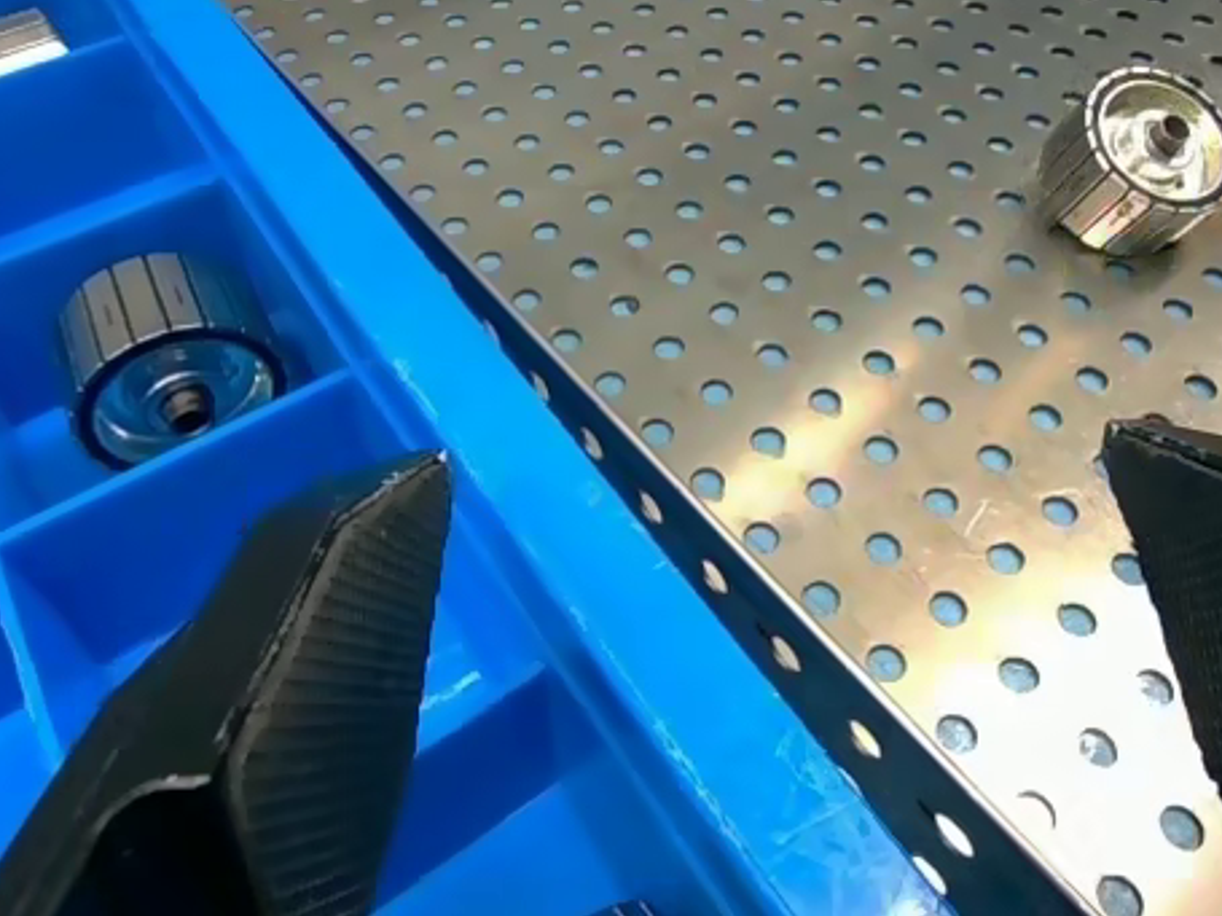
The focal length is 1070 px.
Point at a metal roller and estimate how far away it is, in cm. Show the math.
Location: (1140, 159)
Edge pixels: (1074, 234), (1204, 95)
Size in the image = sqrt((1204 - 1074)**2 + (234 - 95)**2) = 190 px
Actual size ~ 4.5 cm
Depth = focal length * actual size / size in the image = 1070 * 4.5 / 190 = 25.3 cm
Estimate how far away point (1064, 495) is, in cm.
20.2
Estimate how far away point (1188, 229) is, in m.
0.245
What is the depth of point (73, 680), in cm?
13.5
